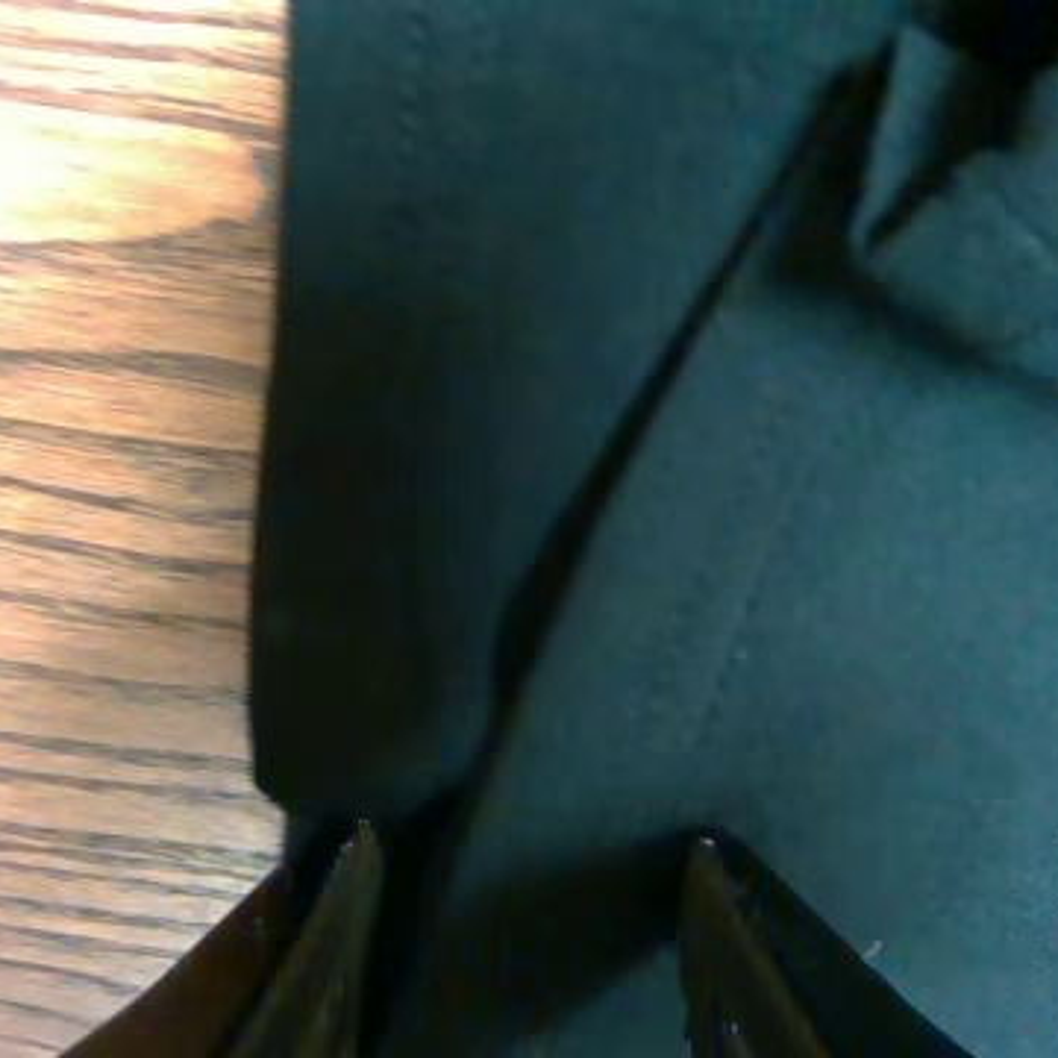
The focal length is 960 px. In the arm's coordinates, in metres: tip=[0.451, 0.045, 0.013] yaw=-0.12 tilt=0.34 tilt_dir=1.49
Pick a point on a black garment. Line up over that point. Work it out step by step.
Black garment: pixel (1009, 627)
Where the gripper would land: (530, 818)
Gap right in the picture ~ 0.054 m
Gap up in the picture ~ 0.023 m
Picture right, in the arm's axes = (cos(yaw), sin(yaw)) = (cos(-0.12), sin(-0.12)) = (0.993, -0.120)
Picture up, in the arm's axes = (-sin(yaw), cos(yaw)) = (0.120, 0.993)
Move = gap right * picture right + gap up * picture up = 0.054 * (0.993, -0.120) + 0.023 * (0.120, 0.993) = (0.056, 0.016) m
New position = tip + move = (0.451, 0.045) + (0.056, 0.016) = (0.507, 0.061) m
Distance to move = sqrt(0.056**2 + 0.016**2) = 0.058 m
Lined up before the move (within 0.02 m)? 0.058 >= 0.02, so no
